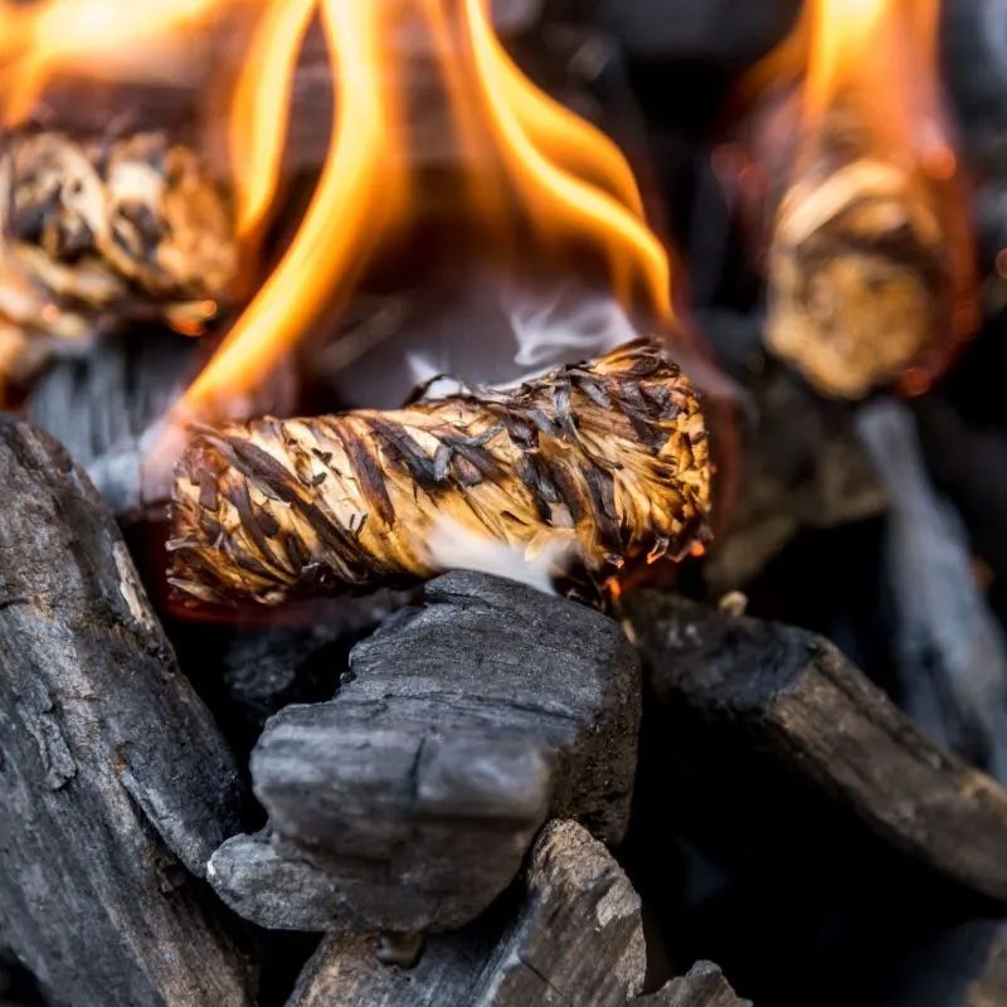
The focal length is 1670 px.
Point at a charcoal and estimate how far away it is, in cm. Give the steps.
Position in the image: (444, 760)
Edges: (233, 904), (622, 636)
Apparent span = sqrt((622 - 233)^2 + (904 - 636)^2) = 472 px
Actual span: about 5.5 cm
Distance from the camera = focal length * actual span / apparent span = 1670 * 5.5 / 472 = 19.5 cm
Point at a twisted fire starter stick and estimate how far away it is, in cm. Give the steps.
Position in the image: (441, 471)
Edges: (173, 528), (705, 441)
Apparent span = sqrt((705 - 173)^2 + (528 - 441)^2) = 539 px
Actual span: about 7.3 cm
Distance from the camera = focal length * actual span / apparent span = 1670 * 7.3 / 539 = 22.6 cm
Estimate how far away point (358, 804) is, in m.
0.18
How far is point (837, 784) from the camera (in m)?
0.24
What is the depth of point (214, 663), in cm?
25.0
